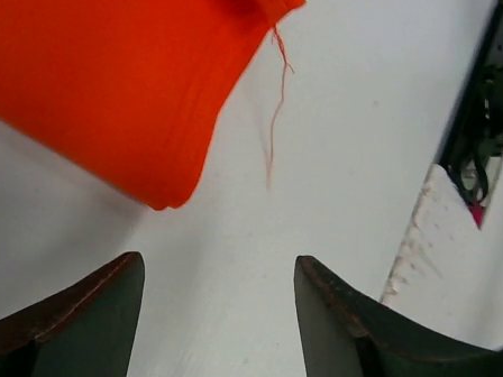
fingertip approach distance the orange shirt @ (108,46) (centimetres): 8.1
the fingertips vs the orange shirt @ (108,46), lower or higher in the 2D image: lower
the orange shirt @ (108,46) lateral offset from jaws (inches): left: 1.8
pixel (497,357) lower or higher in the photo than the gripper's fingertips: lower
